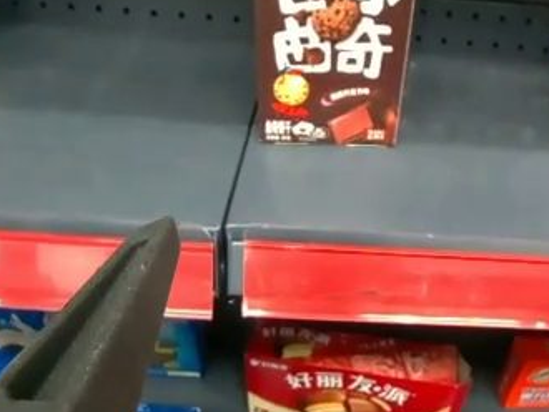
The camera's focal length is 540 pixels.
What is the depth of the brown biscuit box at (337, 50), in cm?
30.4
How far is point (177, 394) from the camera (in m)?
0.646
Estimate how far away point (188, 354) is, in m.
0.647
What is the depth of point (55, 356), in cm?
8.3
